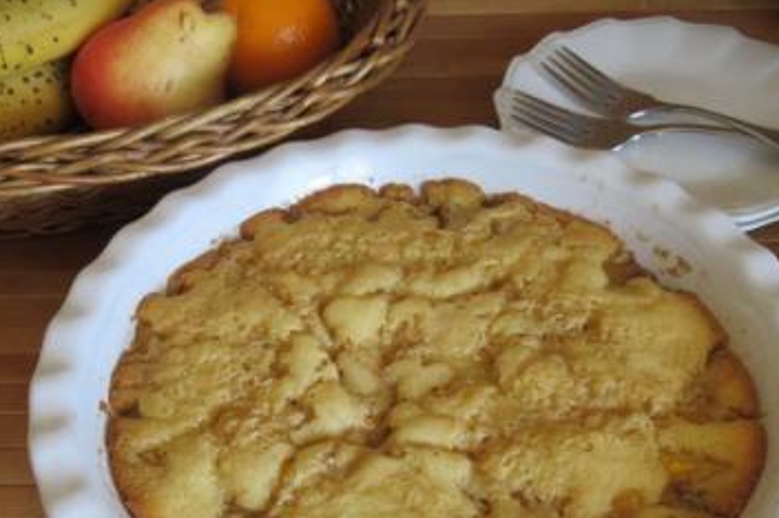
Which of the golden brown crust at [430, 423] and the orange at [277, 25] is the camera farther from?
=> The orange.
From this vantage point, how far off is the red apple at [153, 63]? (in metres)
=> ~0.678 meters.
